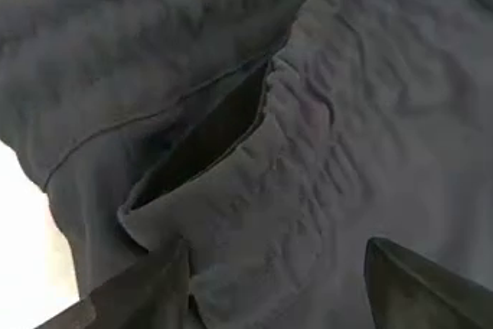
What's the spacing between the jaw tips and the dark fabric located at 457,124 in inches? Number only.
4.5
